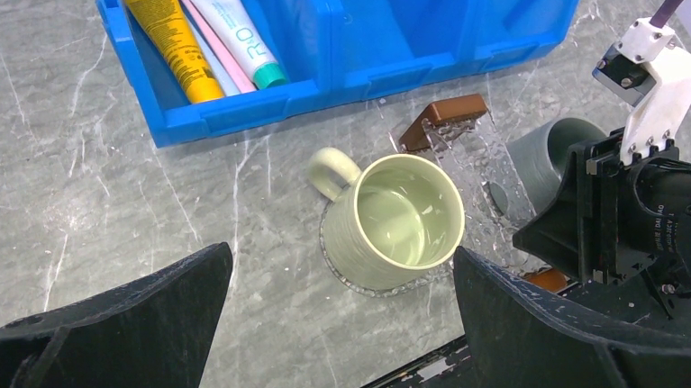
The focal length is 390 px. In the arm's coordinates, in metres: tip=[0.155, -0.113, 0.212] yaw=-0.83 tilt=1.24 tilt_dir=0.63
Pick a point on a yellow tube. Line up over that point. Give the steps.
Yellow tube: at (186, 66)
Where the gripper would land: (277, 304)
Gap right in the image ~ -0.100 m
Gap up in the image ~ 0.197 m
Image right, in the arm's axes = (cos(yaw), sin(yaw)) = (cos(-0.83), sin(-0.83)) = (0.675, -0.738)
Image up, in the arm's axes = (-sin(yaw), cos(yaw)) = (0.738, 0.675)
Move = gap right * image right + gap up * image up = -0.100 * (0.675, -0.738) + 0.197 * (0.738, 0.675) = (0.078, 0.207) m
New position = tip + move = (0.155, -0.113) + (0.078, 0.207) = (0.233, 0.094) m
Length of the move = sqrt(0.078**2 + 0.207**2) = 0.221 m
Lined up before moving (within 0.02 m)? 0.221 >= 0.02, so no
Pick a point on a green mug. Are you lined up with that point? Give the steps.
Green mug: at (393, 221)
Where the gripper would land: (277, 304)
Gap right in the image ~ 0.104 m
Gap up in the image ~ 0.082 m
Image right, in the arm's axes = (cos(yaw), sin(yaw)) = (cos(-0.83), sin(-0.83)) = (0.675, -0.738)
Image up, in the arm's axes = (-sin(yaw), cos(yaw)) = (0.738, 0.675)
Move = gap right * image right + gap up * image up = 0.104 * (0.675, -0.738) + 0.082 * (0.738, 0.675) = (0.131, -0.021) m
New position = tip + move = (0.155, -0.113) + (0.131, -0.021) = (0.286, -0.134) m
Length of the move = sqrt(0.131**2 + (-0.021)**2) = 0.133 m
Lined up (within 0.02 m)? 0.133 >= 0.02, so no
